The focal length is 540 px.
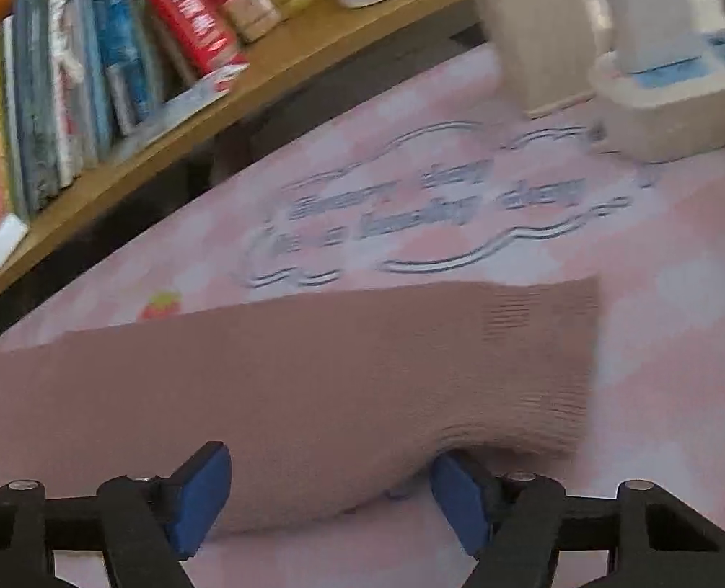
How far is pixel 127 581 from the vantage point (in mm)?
57

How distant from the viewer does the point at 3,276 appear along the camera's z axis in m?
0.406

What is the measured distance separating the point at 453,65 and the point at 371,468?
0.861 ft

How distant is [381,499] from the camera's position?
162 millimetres

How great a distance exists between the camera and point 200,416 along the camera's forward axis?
208 millimetres

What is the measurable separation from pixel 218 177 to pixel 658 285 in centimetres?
42.5

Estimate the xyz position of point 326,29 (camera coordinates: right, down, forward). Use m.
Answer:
(-0.024, -0.193, 0.359)

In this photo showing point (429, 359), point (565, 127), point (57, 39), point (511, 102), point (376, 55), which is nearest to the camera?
point (429, 359)

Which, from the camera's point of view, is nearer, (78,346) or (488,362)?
(488,362)

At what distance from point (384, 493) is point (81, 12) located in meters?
0.404

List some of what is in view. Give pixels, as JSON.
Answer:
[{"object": "brown sleeve", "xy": [345, 370]}]

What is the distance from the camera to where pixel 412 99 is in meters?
0.318

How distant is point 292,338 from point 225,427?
0.045m

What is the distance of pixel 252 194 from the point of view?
331 millimetres

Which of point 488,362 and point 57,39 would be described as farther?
point 57,39

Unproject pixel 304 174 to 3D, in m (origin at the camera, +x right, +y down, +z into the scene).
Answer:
(-0.034, -0.072, 0.316)

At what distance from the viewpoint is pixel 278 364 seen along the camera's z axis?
0.210 m

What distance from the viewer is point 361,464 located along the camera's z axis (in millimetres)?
166
